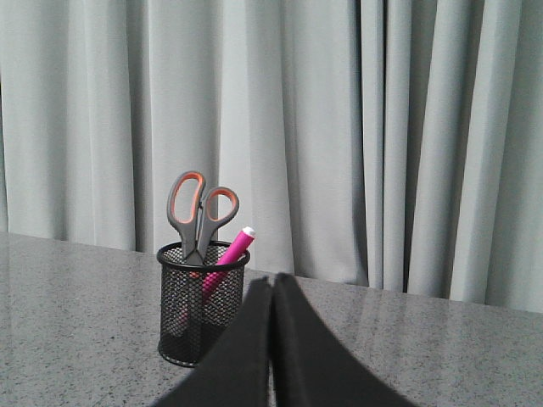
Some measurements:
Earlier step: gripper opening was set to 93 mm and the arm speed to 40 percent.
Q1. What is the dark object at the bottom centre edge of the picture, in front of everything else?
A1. Part of the gripper

Q2. The pen @ (231, 255): less than 20 cm from camera? True or false?
A2. false

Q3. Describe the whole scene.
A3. A black mesh cup holding a pair of scissors and a marker stands on a speckled grey surface. Pale curtains hang behind it, and a dark, blurry part of the gripper pokes up from the bottom edge.

Q4. Depth to the bin @ (187, 309), please. In centimeters, please. A rough figure will do. Leave out the unit.
A4. 38

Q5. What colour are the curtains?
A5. The curtains are light grey.

Q6. what is distance of the scissors @ (201, 213) to the camera
In centimeters, please. A rough figure will do. Leave out the unit.
A6. 46

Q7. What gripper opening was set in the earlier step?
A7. The gripper opening was set to 93 mm.

